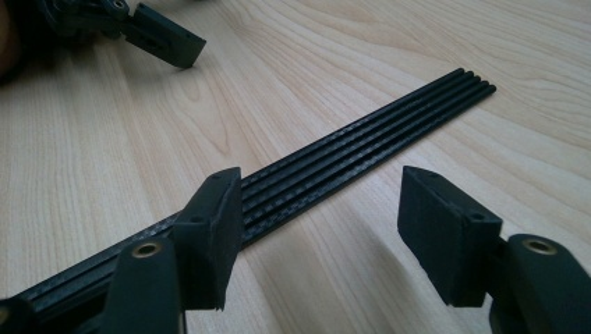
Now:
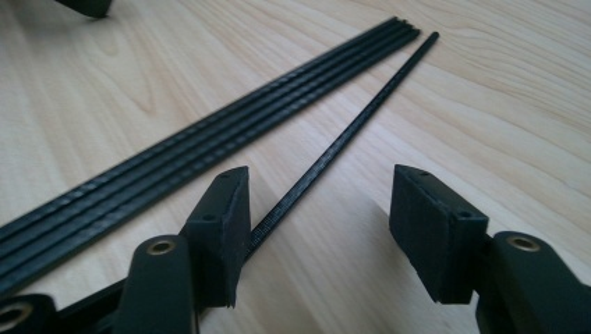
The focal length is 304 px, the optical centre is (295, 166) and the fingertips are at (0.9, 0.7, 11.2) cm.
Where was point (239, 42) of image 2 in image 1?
[307, 91]
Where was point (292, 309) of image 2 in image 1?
out of view
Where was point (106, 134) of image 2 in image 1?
[188, 172]
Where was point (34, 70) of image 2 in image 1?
[132, 113]
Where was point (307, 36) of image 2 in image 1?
[372, 86]
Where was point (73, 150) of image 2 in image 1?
[160, 186]
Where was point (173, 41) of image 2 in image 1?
[248, 88]
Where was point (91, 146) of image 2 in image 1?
[175, 183]
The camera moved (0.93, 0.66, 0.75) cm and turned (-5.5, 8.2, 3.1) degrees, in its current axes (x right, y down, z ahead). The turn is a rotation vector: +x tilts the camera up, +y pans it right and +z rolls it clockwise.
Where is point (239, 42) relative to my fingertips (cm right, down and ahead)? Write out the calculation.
Same point in image 1: (307, 91)
Lens distortion: small
Without the rotation = (307, 91) rotated by (5.5, -8.2, -3.1) degrees = (258, 59)
Shift in x = 258 − 239 = 19 px
Pixels from centre = 258 − 295 = -37 px
Depth = (focal length × move right − pixels from centre × move ahead) ÷ shift = (304 × 0.93 − (-37) × 0.75) ÷ 19 = (282.72 − (-27.75)) ÷ 19 = 310.47 ÷ 19 = 16.3 cm
Right of the camera = (x − centre x) × depth ÷ focal length = (239 − 295) × 16.3 ÷ 304 = -3.0 cm
Down from the camera = (y − centre y) × depth ÷ focal length = (42 − 166) × 16.3 ÷ 304 = -6.6 cm
Offset = (right, down, depth) − fingertips = (-3.0, -6.6, 16.3) − (0.9, 0.7, 11.2) = (-3.9, -7.3, 5.1) cm
Between the fingers? no
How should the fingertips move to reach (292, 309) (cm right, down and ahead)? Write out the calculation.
Same point in image 1: out of view, so can't triangulate
Depth by eye ≈ 9.5 cm
Right of the camera = (x − centre x) × depth ÷ focal length = (292 − 295) × 9.5 ÷ 304 = -0.1 cm
Down from the camera = (y − centre y) × depth ÷ focal length = (309 − 166) × 9.5 ÷ 304 = 4.5 cm
Offset = (right, down, depth) − fingertips = (-0.1, 4.5, 9.5) − (0.9, 0.7, 11.2) = (-1.0, 3.8, -1.7) cm
Between the fingers? no
